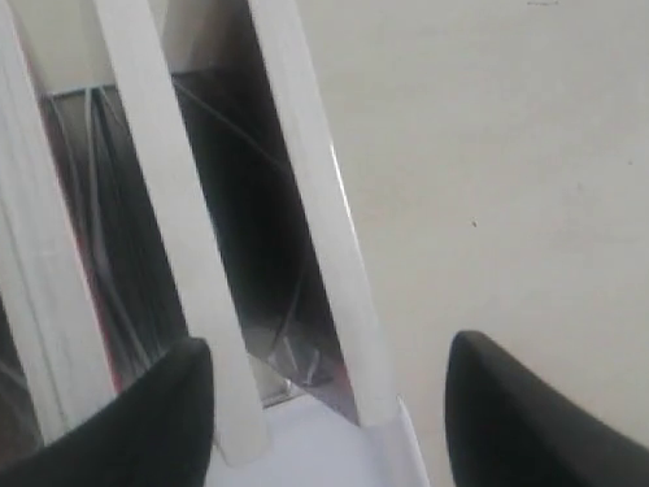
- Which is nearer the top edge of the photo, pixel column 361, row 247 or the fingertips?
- pixel column 361, row 247
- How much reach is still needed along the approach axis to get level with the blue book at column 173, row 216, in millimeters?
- ~37 millimeters
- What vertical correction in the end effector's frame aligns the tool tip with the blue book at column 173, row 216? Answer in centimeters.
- up by 2.6 centimeters
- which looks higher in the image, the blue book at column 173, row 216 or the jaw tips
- the blue book at column 173, row 216
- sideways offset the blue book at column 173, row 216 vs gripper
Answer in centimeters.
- left by 3.7 centimeters
